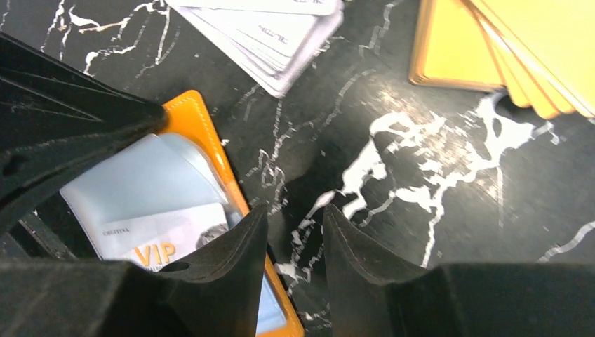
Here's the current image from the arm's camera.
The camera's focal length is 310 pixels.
To bring the white VIP credit card @ (276, 83) to the white printed VIP card @ (149, 240), is the motion to the right or to the left in the image?
=> left
For moving the white printed VIP card @ (149, 240) to the white VIP credit card @ (276, 83), state the direction in the image: up or down.
=> up
